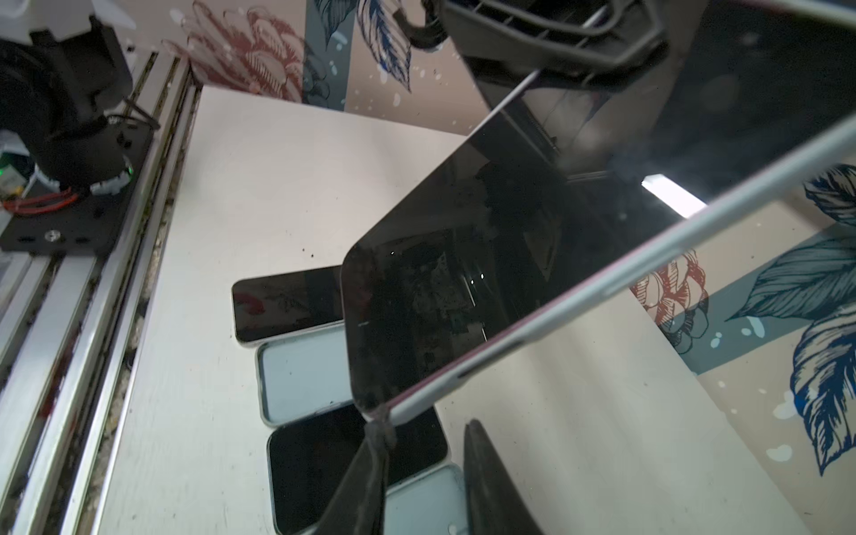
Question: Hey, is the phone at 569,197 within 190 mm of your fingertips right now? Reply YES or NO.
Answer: YES

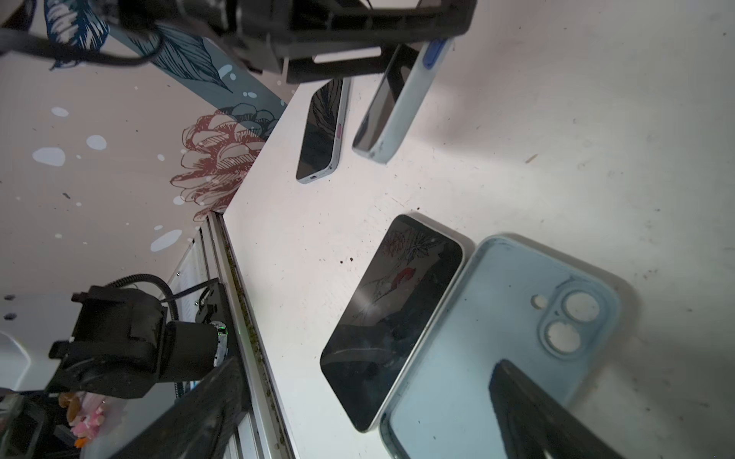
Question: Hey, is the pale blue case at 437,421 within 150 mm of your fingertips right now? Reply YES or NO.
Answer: YES

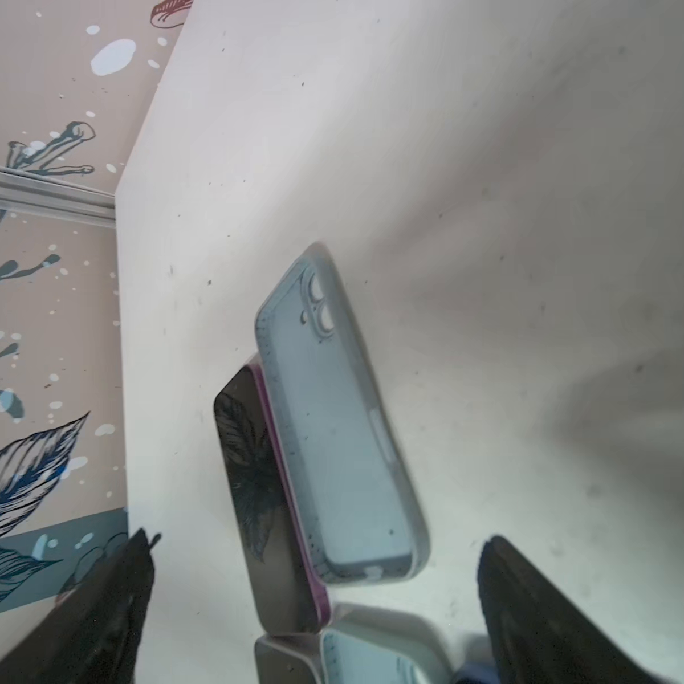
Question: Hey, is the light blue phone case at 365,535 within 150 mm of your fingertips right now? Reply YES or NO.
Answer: YES

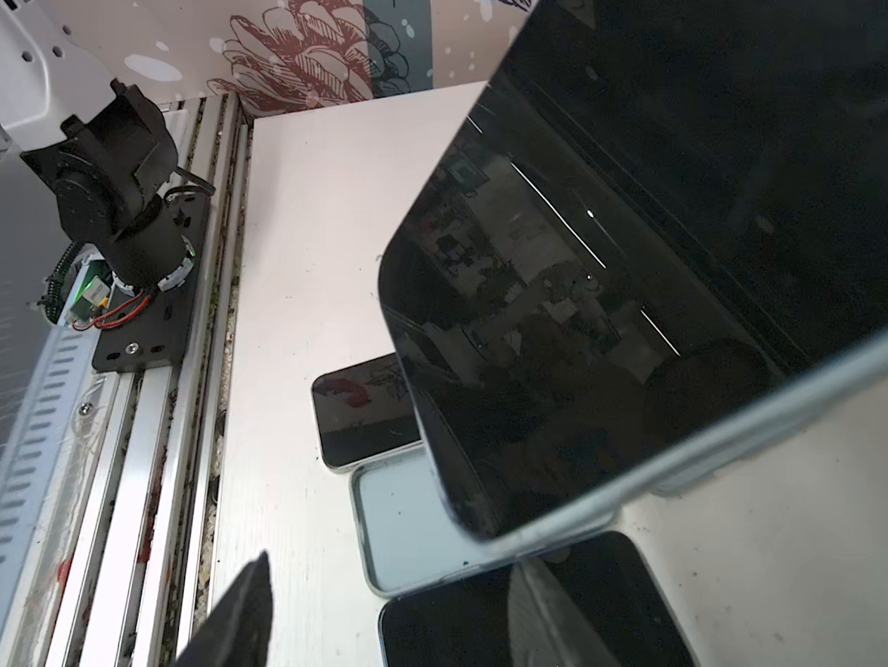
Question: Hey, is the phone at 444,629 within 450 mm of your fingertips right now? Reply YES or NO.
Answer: YES

